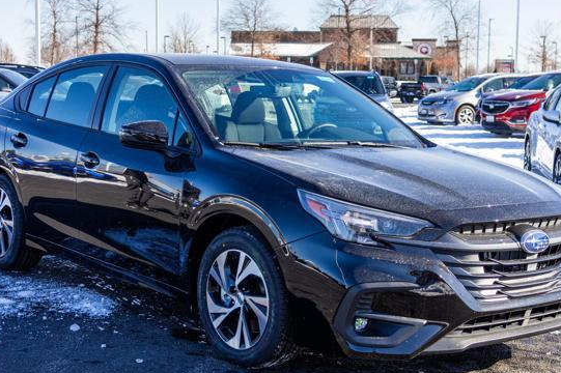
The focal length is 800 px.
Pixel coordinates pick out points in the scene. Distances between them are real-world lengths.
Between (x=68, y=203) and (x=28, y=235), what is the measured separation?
0.71 metres

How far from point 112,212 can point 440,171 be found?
1882 mm

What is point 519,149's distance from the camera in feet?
56.6

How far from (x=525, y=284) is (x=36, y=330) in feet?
8.70

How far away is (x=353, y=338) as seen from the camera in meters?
3.45

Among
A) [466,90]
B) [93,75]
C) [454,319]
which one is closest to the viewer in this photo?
[454,319]

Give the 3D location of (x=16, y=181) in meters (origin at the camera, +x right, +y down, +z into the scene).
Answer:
(-1.82, -0.03, 5.53)

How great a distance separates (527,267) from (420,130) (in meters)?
20.4

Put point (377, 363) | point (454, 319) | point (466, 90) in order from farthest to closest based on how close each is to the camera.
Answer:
point (466, 90) → point (377, 363) → point (454, 319)

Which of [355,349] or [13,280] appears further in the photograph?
[13,280]

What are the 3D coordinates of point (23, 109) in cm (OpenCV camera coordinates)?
(-185, -55, 577)

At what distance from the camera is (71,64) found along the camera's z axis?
218 inches

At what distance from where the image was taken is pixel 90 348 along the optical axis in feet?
13.8

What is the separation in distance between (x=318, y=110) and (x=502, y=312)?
6.06ft

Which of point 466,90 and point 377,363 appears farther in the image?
point 466,90

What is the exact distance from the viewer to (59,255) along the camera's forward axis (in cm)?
526

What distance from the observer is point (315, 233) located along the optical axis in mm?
3521

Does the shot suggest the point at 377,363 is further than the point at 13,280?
No

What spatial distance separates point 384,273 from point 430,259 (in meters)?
0.21

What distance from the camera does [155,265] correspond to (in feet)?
14.4

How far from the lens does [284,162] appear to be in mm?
4018

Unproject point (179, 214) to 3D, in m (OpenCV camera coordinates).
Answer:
(-0.52, 0.15, 4.17)

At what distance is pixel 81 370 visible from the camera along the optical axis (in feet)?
12.8
